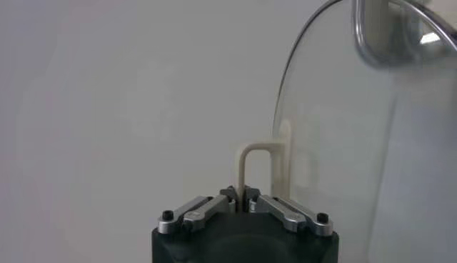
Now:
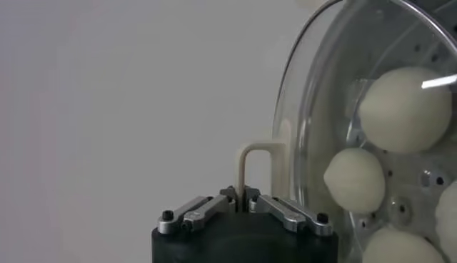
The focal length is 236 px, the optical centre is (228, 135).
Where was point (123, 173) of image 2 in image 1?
[184, 51]
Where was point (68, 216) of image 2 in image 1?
[134, 84]
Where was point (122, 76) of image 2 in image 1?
out of view
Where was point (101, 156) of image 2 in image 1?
[166, 33]
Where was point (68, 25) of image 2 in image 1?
out of view
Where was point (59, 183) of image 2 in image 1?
[128, 54]
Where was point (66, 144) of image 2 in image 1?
[136, 20]
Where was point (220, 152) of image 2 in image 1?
[273, 40]
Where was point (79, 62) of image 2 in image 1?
out of view
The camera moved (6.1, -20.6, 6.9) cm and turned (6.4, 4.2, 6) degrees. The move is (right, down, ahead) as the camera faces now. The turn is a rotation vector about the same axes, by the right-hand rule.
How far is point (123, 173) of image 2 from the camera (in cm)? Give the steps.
Match in image 1: (184, 51)
Lens distortion: small
Corrected for the turn = (184, 51) rotated by (-6.4, -4.2, -6) degrees = (160, 84)
Disparity in y = 84 - 173 = -89 px
Pixels from centre = 84 - 135 = -51 px
Depth = (focal length * move down - pixels from centre * move ahead) / disparity = (236 * (-20.6) - (-51) * 6.9) / (-89) = (-4861.6 - (-351.9)) / (-89) = -4509.7 / (-89) = 50.7 cm
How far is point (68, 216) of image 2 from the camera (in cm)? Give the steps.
Match in image 1: (134, 84)
Lens distortion: small
Corrected for the turn = (134, 84) rotated by (-6.4, -4.2, -6) degrees = (111, 121)
Disparity in y = 121 - 216 = -95 px
Pixels from centre = 121 - 135 = -14 px
Depth = (focal length * move down - pixels from centre * move ahead) / disparity = (236 * (-20.6) - (-14) * 6.9) / (-95) = (-4861.6 - (-96.6)) / (-95) = -4765 / (-95) = 50.2 cm
